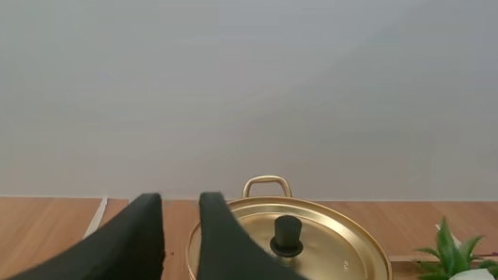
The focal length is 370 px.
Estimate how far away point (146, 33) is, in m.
0.44
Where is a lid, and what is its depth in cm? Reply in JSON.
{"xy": [341, 256], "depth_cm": 30.9}
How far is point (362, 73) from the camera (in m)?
0.47
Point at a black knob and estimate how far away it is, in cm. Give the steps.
Location: (287, 244)
Endpoints: (286, 215), (286, 256)
Size in pixels = 256 - 215 = 41 px
Real size ≈ 3.4 cm
Distance from the camera = focal length * real size / size in pixels = 370 * 3.4 / 41 = 30.7 cm
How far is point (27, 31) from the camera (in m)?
0.44
